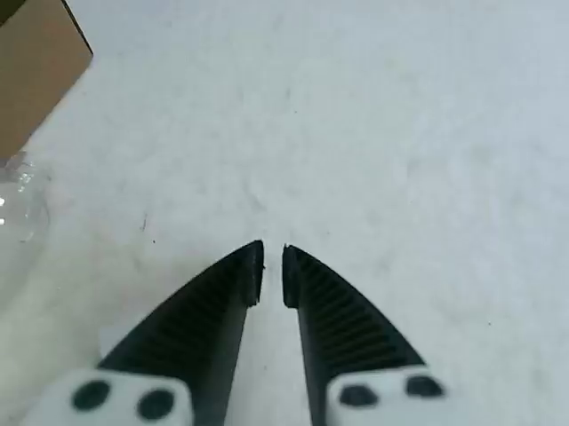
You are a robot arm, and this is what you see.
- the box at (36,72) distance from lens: 22cm
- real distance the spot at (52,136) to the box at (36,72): 3cm
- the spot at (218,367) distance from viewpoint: 9cm
